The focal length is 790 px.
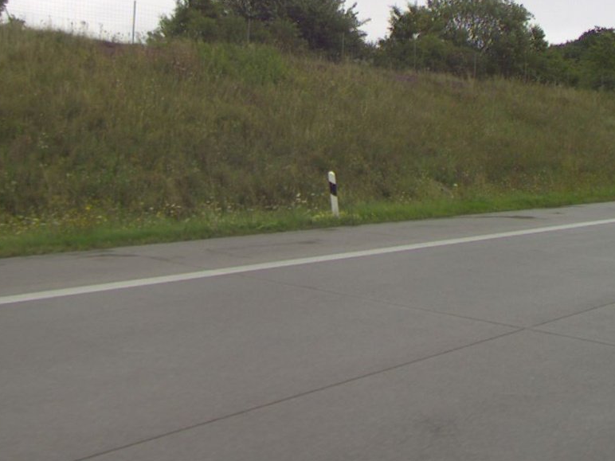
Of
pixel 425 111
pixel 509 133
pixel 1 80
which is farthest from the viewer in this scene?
pixel 509 133

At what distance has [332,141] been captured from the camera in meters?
23.6

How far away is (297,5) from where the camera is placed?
36287 millimetres

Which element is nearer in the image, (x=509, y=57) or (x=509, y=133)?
(x=509, y=133)

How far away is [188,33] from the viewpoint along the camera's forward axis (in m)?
31.0

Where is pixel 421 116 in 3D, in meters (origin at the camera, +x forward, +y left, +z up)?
(30.84, -4.36, 4.24)

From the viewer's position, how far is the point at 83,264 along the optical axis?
9.71m

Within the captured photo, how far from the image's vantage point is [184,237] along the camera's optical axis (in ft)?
41.6

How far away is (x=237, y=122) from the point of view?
2245 cm

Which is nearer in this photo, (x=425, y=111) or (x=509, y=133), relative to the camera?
(x=425, y=111)

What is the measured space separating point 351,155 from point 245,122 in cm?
329

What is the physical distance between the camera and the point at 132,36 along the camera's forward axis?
26.4 m

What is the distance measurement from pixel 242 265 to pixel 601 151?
29.7 m

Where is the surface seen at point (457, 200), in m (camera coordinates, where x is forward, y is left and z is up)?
(19.68, -3.63, 0.73)

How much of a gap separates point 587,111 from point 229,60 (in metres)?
24.4

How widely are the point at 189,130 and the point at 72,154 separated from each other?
422 cm

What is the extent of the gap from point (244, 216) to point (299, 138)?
29.3 ft

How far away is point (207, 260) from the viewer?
10.4 meters

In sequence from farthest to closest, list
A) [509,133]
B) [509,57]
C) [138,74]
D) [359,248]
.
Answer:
[509,57] → [509,133] → [138,74] → [359,248]

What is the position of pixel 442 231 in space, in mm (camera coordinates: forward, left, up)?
(14372, -2372, 9)

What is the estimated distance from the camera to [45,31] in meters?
23.5

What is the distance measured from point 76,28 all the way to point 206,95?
513cm

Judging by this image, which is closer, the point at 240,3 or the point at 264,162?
the point at 264,162
